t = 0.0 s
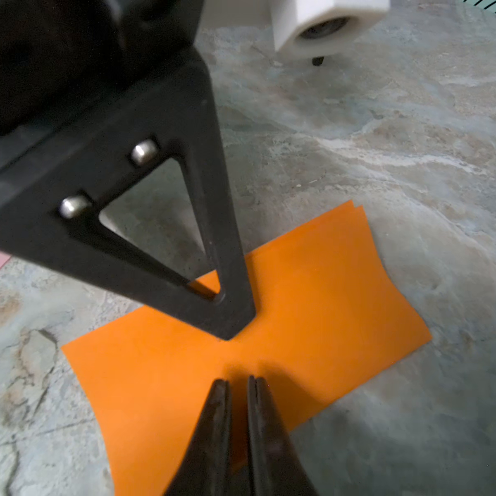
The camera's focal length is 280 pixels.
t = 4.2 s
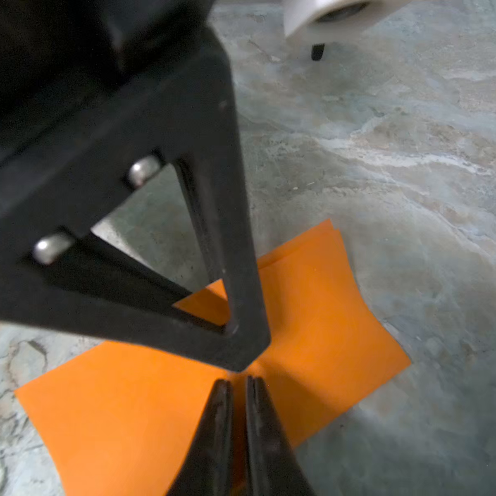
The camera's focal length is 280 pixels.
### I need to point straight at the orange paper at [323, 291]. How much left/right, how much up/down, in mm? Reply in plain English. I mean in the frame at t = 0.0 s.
Jog 34 mm right and 24 mm up.

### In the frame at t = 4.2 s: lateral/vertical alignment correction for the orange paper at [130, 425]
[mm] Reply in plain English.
I'd say 34 mm left and 2 mm down.

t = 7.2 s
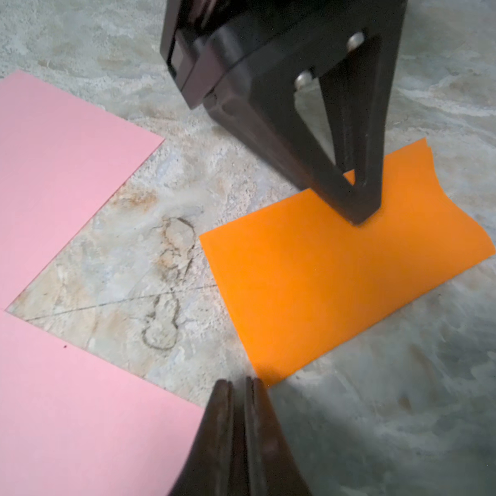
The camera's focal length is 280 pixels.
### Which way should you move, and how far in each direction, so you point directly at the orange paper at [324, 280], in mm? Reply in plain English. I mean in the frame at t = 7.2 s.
It needs 36 mm right and 24 mm up.

